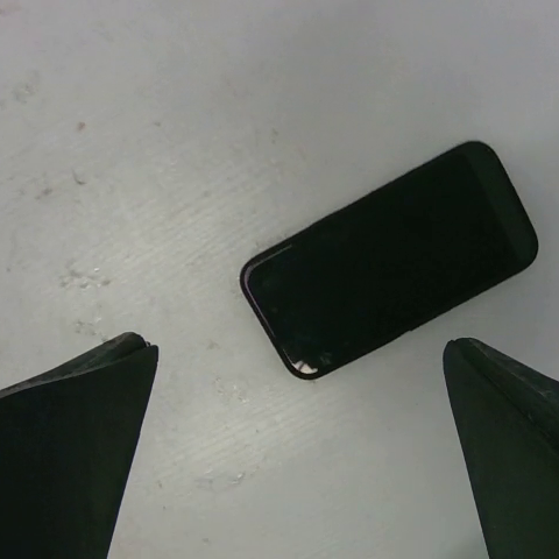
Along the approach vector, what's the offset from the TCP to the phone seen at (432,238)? 10.6 cm.
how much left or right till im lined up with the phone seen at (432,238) Right: 6.9 cm.
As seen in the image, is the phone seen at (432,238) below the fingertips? No.
